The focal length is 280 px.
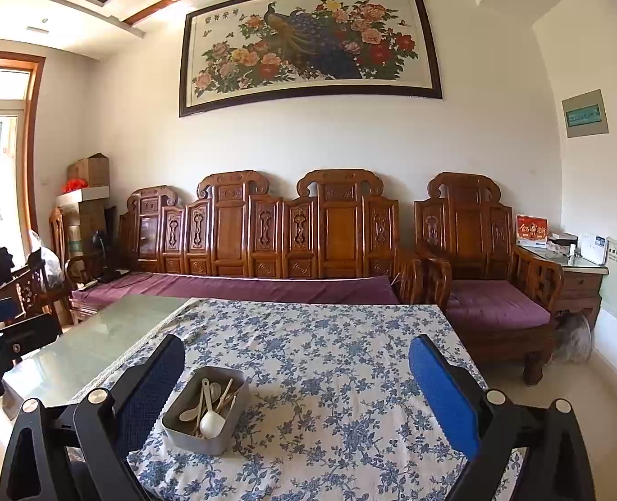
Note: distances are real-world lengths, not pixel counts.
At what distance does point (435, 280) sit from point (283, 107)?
1373mm

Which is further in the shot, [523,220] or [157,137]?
[157,137]

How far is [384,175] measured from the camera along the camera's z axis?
64.02 inches

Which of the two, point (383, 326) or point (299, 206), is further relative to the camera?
point (299, 206)

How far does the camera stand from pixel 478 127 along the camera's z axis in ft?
4.731

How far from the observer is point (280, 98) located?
5.264 ft

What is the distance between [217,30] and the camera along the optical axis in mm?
1517

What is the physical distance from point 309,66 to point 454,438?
192.2 cm

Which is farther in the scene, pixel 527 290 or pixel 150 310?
pixel 527 290

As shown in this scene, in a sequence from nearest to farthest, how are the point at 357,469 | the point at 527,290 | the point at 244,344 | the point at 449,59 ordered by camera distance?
the point at 357,469 < the point at 244,344 < the point at 527,290 < the point at 449,59

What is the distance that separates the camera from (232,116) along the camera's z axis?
1.686 meters

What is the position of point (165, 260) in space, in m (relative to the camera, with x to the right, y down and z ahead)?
(-1.036, 0.064, 1.831)

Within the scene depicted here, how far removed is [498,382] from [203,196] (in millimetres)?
2133

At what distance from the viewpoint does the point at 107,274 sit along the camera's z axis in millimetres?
1688

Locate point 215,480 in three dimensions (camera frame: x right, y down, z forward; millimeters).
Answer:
(-148, 377, 319)

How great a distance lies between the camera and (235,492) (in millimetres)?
301

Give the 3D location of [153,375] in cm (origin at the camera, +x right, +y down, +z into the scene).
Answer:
(-5.6, 4.5, 8.2)

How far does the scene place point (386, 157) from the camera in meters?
1.602

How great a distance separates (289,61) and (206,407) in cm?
189.8

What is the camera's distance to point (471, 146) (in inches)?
58.35

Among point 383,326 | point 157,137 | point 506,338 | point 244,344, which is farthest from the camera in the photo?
point 157,137

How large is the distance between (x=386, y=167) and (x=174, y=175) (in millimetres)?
1489

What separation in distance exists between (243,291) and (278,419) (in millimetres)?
1040
